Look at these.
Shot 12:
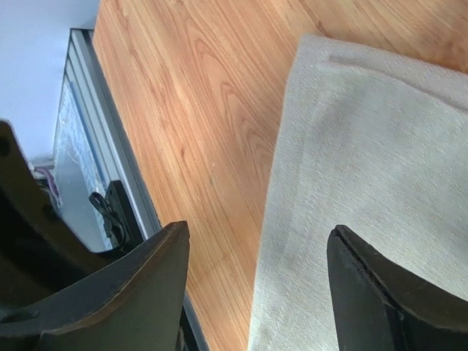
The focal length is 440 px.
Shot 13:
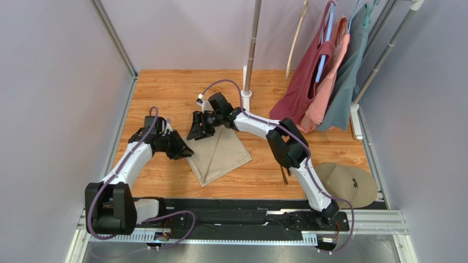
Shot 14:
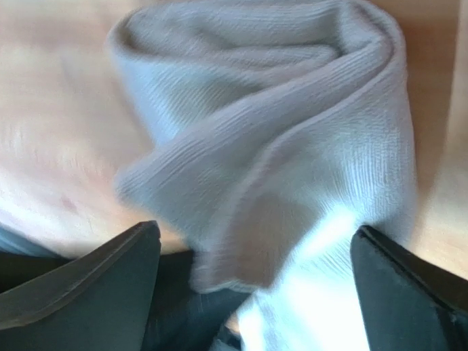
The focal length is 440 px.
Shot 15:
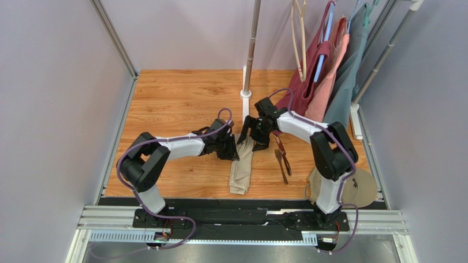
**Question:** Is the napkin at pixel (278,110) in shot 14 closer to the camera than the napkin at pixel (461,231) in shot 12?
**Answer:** Yes.

